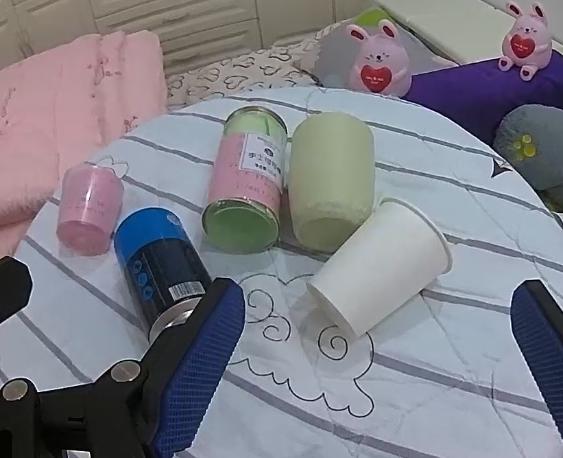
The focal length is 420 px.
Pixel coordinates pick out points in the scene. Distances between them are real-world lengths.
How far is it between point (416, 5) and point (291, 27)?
782 mm

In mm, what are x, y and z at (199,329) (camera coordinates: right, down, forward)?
(-20, 24, 97)

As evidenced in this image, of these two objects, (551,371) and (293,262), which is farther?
(293,262)

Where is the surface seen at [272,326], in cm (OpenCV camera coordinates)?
(-0.8, 7.3, 31.5)

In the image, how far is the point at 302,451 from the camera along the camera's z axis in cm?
24.7

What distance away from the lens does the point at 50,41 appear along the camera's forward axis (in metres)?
1.68

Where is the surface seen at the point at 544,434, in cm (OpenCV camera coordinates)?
(16.0, 14.3, 21.4)

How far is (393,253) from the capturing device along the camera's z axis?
0.893 feet

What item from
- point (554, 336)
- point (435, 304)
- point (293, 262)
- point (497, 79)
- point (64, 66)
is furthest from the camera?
point (64, 66)

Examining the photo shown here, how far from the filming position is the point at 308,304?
12.68 inches

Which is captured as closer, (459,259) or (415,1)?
(459,259)

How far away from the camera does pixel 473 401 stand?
0.798ft

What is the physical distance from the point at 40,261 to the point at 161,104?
0.82 m

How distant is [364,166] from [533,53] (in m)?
0.65

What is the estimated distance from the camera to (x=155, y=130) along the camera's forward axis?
52.0 cm

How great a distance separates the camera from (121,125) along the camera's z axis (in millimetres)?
993

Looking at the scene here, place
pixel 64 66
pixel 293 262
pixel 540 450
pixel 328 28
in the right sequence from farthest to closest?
pixel 328 28 → pixel 64 66 → pixel 293 262 → pixel 540 450

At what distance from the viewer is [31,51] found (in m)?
1.68

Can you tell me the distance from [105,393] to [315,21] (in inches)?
85.01

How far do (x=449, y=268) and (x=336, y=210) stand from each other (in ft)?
0.31

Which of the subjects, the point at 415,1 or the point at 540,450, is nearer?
the point at 540,450

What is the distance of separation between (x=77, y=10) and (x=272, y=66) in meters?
1.04

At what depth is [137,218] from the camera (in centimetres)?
33.3
